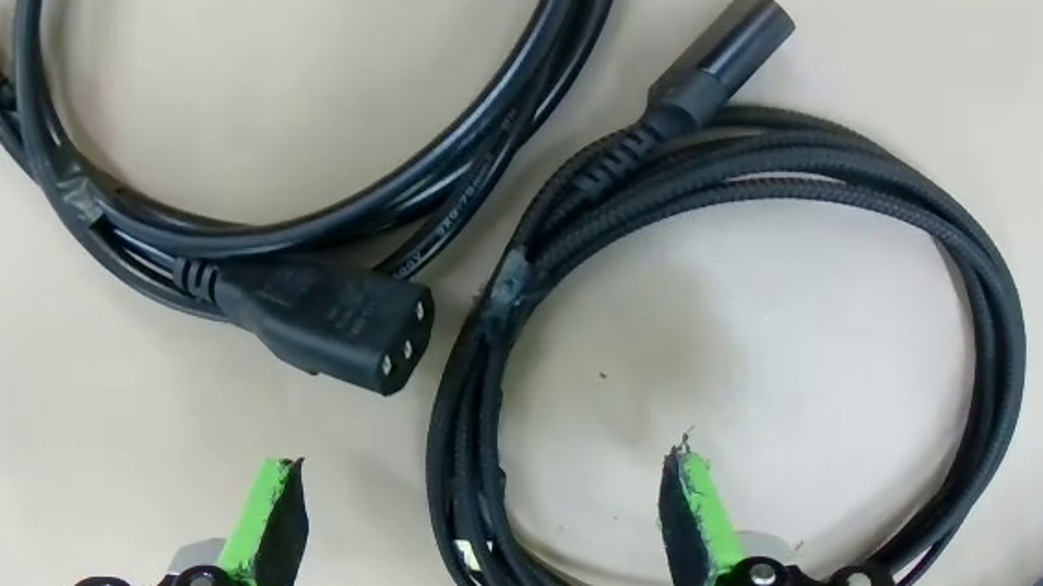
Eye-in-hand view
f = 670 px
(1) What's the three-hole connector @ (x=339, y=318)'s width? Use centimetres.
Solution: Approx. 2.1 cm
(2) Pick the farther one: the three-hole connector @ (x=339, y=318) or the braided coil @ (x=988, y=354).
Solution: The braided coil
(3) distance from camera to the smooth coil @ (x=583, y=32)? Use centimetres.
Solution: Approx. 13.0 cm
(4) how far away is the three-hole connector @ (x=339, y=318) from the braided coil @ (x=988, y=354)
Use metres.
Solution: Approx. 0.166 m
